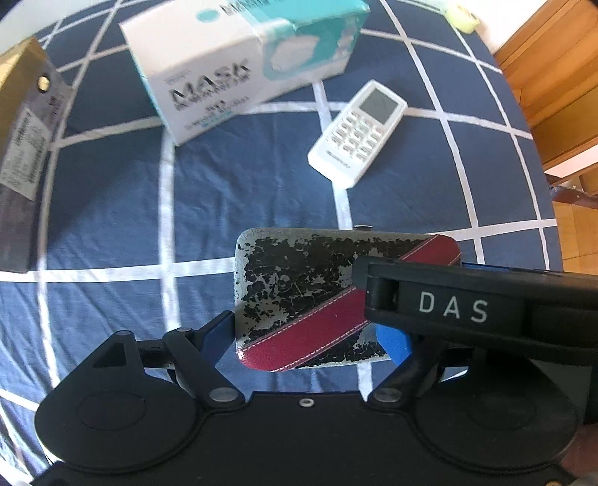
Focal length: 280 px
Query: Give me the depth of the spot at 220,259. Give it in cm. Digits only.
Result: 22.5
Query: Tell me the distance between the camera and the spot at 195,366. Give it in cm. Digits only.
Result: 7.3
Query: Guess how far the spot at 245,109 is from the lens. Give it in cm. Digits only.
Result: 25.0
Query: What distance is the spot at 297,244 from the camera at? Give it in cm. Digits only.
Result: 15.5
